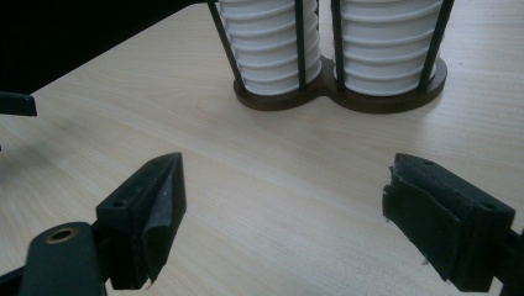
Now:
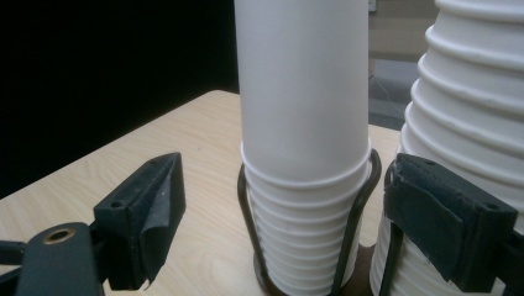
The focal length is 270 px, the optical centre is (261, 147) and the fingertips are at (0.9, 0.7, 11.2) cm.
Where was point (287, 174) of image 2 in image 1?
out of view
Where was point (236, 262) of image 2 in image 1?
[219, 96]
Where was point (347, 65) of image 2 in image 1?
out of view
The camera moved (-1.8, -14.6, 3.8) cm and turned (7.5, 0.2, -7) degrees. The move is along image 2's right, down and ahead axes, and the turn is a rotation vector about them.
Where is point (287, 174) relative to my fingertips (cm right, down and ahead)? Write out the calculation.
In image 1: out of view, so can't triangulate
Estimated depth ~ 15.7 cm
Right of the camera = (x - centre x) * depth / focal length = (287 - 261) * 15.7 / 270 = 1.5 cm
Down from the camera = (y - centre y) * depth / focal length = (174 - 147) * 15.7 / 270 = 1.6 cm
Offset = (right, down, depth) - fingertips = (1.5, 1.6, 15.7) - (0.9, 0.7, 11.2) = (0.6, 0.9, 4.5) cm
Between the fingers? no
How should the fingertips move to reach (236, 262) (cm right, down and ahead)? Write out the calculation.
In image 1: (219, 96)
Lens distortion: small
Without the rotation = (219, 96) rotated by (-7.5, -0.2, 7) degrees = (223, 127)
Disparity in y = 127 - 262 = -135 px
Pixels from centre = 127 - 147 = -20 px
Depth = (focal length * move down - pixels from centre * move ahead) / disparity = (270 * (-14.6) - (-20) * 3.8) / (-135) = (-3942 - (-76)) / (-135) = -3866 / (-135) = 28.6 cm
Right of the camera = (x - centre x) * depth / focal length = (236 - 261) * 28.6 / 270 = -2.6 cm
Down from the camera = (y - centre y) * depth / focal length = (262 - 147) * 28.6 / 270 = 12.2 cm
Offset = (right, down, depth) - fingertips = (-2.6, 12.2, 28.6) - (0.9, 0.7, 11.2) = (-3.5, 11.5, 17.4) cm
Between the fingers? no
